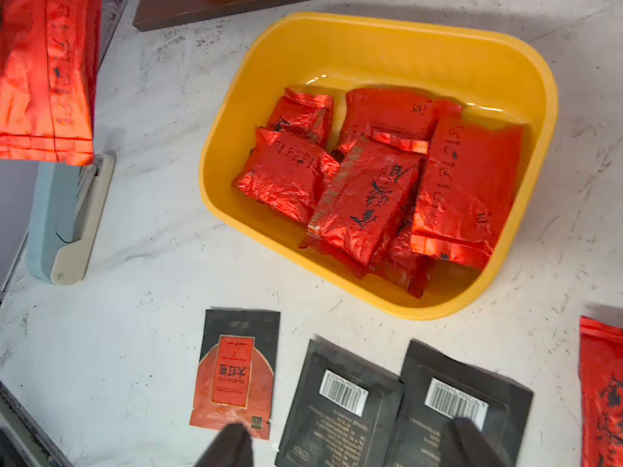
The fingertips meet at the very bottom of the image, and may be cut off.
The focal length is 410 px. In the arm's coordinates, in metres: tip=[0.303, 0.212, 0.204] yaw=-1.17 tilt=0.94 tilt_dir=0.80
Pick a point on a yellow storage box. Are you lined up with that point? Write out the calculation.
Yellow storage box: at (397, 27)
Where the gripper would land if lowered straight down: (489, 405)
Offset right in the picture ≈ -0.020 m
Offset up in the picture ≈ 0.216 m
Picture right, in the arm's axes = (cos(yaw), sin(yaw)) = (cos(-1.17), sin(-1.17)) = (0.390, -0.921)
Picture up, in the arm's axes = (-sin(yaw), cos(yaw)) = (0.921, 0.390)
Move = offset right * picture right + offset up * picture up = -0.020 * (0.390, -0.921) + 0.216 * (0.921, 0.390) = (0.191, 0.103) m
New position = tip + move = (0.303, 0.212) + (0.191, 0.103) = (0.494, 0.315) m
Distance to move = sqrt(0.191^2 + 0.103^2) = 0.217 m
Lined up (within 0.02 m)? 0.217 >= 0.02, so no
